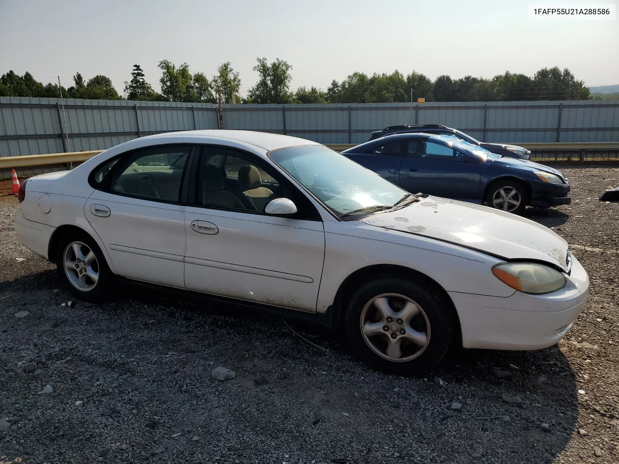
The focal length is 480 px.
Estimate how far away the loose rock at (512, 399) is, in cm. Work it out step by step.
Opposite edges: (501, 397), (521, 401)
Actual size ≈ 13.2 cm
Apparent size = √((521 − 501)² + (401 − 397)²) = 20 px
Depth = focal length × actual size / apparent size = 480 × 13.2 / 20 = 316.8 cm
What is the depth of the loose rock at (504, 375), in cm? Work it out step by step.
Opposite edges: (493, 372), (512, 376)
Actual size ≈ 13.8 cm
Apparent size = √((512 − 493)² + (376 − 372)²) = 19 px
Depth = focal length × actual size / apparent size = 480 × 13.8 / 19 = 348.6 cm
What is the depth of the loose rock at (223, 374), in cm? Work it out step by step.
Opposite edges: (212, 371), (234, 378)
Actual size ≈ 16.4 cm
Apparent size = √((234 − 212)² + (378 − 371)²) = 23 px
Depth = focal length × actual size / apparent size = 480 × 16.4 / 23 = 342.3 cm
